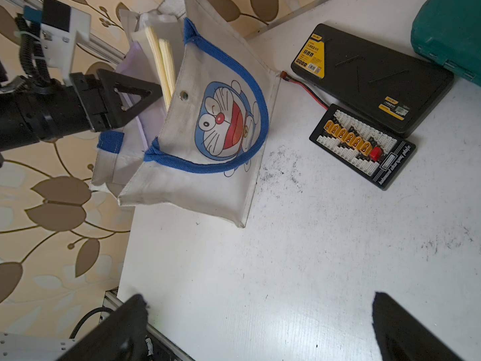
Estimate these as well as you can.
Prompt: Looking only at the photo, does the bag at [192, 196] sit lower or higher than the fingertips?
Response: higher

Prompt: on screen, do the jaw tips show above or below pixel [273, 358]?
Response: above

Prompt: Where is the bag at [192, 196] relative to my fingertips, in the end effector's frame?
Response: 10.5 centimetres to the left / 9.8 centimetres down / 25.5 centimetres forward

